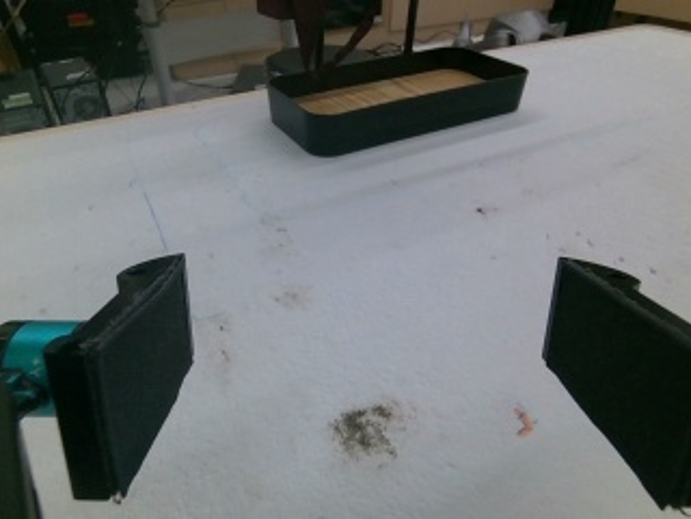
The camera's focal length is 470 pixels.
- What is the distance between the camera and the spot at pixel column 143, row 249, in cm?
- 24.6 cm
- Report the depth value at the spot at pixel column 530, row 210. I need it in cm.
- 27.7 cm
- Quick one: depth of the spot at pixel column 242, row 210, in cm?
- 27.6 cm
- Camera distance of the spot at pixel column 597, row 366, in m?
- 0.088 m
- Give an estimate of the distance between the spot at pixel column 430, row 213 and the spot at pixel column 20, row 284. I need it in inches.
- 8.7 in
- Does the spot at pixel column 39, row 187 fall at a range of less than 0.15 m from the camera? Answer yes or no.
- no
